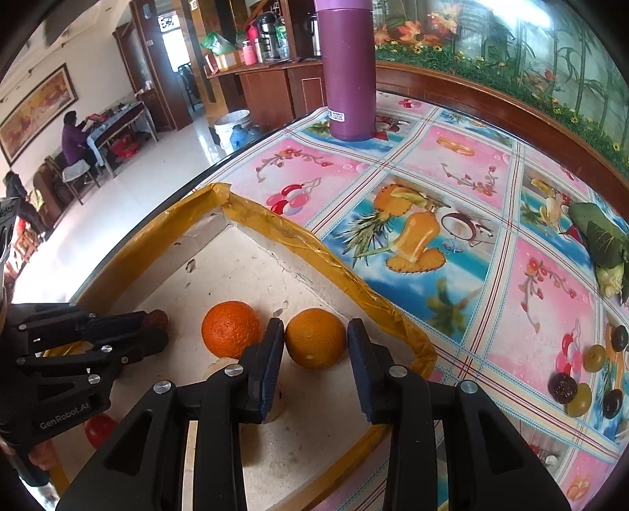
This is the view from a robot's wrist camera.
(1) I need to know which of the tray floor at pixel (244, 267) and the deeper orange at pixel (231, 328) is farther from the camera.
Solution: the tray floor
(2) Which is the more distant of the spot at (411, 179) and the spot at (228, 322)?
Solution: the spot at (411, 179)
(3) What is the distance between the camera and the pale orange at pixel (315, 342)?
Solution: 4 inches
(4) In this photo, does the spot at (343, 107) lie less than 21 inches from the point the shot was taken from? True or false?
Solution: true
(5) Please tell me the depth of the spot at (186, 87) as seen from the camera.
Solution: 112 inches
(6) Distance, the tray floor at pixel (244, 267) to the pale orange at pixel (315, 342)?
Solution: 4 inches
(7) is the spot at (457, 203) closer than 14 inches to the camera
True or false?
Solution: true
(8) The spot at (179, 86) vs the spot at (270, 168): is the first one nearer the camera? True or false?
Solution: false
